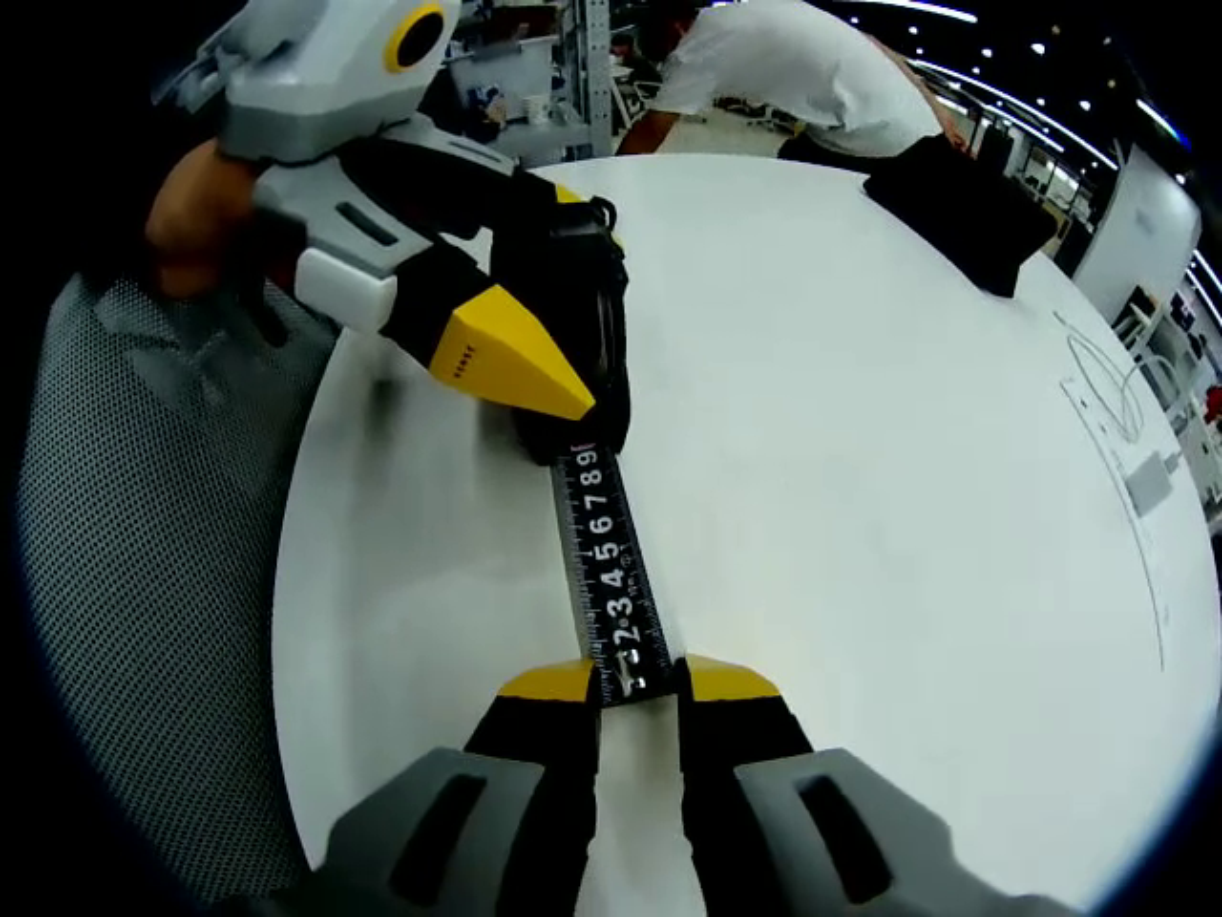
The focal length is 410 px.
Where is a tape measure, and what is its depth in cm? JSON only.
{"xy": [608, 581], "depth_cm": 12.9}
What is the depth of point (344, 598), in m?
0.135
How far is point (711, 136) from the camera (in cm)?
267.4
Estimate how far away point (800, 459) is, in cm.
16.4
